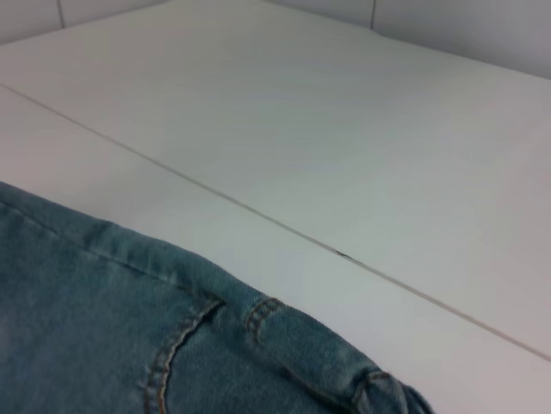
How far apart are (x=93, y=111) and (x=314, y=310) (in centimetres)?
42.6

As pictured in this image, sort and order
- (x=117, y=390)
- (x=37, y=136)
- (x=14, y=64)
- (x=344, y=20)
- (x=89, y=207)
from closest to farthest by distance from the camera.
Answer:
(x=117, y=390)
(x=89, y=207)
(x=37, y=136)
(x=14, y=64)
(x=344, y=20)

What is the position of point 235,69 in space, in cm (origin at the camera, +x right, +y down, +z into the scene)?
(-7.1, -21.5, 80.8)

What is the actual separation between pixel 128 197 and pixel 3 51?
18.99 inches

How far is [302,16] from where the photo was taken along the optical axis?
3.453 feet

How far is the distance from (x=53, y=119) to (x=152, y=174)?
187mm

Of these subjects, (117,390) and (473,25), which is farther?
(473,25)

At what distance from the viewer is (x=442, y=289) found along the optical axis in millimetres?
426

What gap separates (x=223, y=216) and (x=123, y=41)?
533 mm

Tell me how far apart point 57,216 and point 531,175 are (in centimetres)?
49.2

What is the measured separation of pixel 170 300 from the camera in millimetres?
396

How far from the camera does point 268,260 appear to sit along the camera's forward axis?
1.464 feet

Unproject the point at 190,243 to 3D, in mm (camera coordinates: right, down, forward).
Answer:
(-80, 31, 460)

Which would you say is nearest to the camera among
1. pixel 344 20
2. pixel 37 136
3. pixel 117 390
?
pixel 117 390

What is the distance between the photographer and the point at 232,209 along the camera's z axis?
506 millimetres

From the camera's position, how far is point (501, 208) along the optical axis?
0.527m

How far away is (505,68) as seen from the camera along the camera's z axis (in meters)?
0.859

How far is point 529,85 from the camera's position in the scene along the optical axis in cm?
79.7

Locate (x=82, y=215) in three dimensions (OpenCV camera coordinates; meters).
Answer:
(-0.180, 0.006, 0.475)

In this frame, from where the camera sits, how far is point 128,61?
2.674 ft

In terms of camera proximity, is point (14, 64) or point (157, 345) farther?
point (14, 64)

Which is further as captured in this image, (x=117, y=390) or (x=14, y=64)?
(x=14, y=64)

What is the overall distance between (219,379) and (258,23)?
2.652 feet
